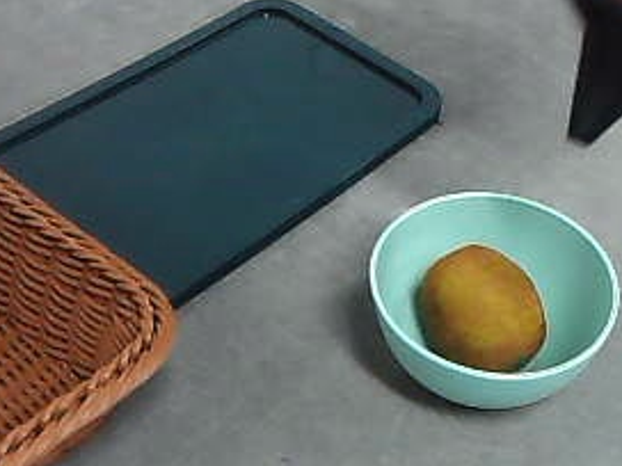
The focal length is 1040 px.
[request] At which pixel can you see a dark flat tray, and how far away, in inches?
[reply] (x=209, y=142), 25 inches
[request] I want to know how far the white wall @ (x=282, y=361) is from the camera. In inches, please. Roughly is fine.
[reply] Not found.
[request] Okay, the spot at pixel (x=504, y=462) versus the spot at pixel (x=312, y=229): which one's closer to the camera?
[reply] The spot at pixel (x=504, y=462).
